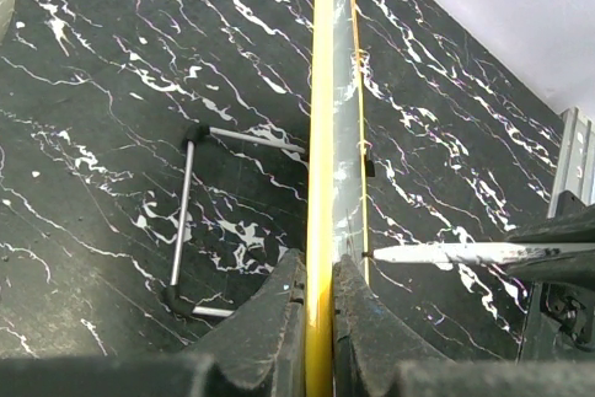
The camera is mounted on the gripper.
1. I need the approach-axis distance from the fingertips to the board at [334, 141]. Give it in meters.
0.025 meters
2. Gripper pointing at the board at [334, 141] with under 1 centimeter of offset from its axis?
nope
